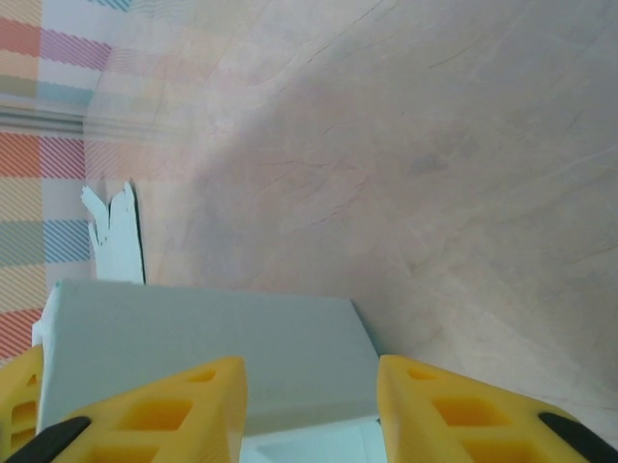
What is the direct line distance between the box at [212, 342] and the spot at pixel [376, 82]?
A) 176 millimeters
B) 106 millimeters
B
Along the viewing direction, how far away is the spot at pixel [357, 350]?
A) 199 millimeters
B) 138 millimeters
C) 288 millimeters
D) 416 millimeters
B
Guess how far the spot at pixel [439, 214] is from the lens.
A) 119 millimeters
B) 217 millimeters
A
In this picture, how far from the camera is the box at [212, 342]?
A) 205 millimeters
B) 114 millimeters
B
How much extra depth does the spot at pixel [314, 144] have over the spot at pixel [376, 82]?
A) 30 millimeters
B) 4 millimeters
C) 15 millimeters
D) 7 millimeters
A
